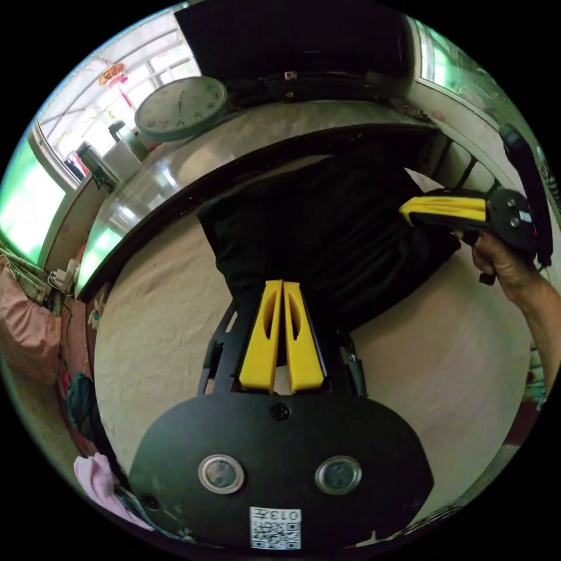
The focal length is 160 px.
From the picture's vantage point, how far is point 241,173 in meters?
0.440

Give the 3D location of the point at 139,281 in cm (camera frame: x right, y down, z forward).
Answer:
(-44.1, -1.1, 39.3)

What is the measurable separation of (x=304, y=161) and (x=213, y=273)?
461mm

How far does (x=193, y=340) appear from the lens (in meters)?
0.311

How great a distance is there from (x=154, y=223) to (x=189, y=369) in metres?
0.454

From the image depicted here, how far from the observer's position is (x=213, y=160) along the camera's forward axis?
1.522ft

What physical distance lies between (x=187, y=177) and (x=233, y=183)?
0.186 metres

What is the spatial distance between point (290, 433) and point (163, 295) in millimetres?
452

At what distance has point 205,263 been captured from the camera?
37.4 centimetres

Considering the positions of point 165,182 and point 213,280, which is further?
point 165,182

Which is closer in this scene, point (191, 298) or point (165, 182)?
point (191, 298)

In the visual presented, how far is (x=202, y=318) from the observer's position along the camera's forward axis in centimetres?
32.5

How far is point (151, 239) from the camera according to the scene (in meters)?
0.447

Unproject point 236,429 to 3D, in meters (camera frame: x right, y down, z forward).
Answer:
(-0.015, 0.047, 0.040)

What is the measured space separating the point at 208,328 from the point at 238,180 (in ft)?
1.443

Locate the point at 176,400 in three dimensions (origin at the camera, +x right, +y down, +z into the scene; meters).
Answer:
(-0.240, 0.257, 0.267)

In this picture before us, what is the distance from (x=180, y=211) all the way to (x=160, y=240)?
0.111 meters

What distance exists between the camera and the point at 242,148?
0.464 meters

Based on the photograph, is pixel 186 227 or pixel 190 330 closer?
pixel 190 330

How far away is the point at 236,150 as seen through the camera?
46.4 centimetres

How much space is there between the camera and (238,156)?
441 mm
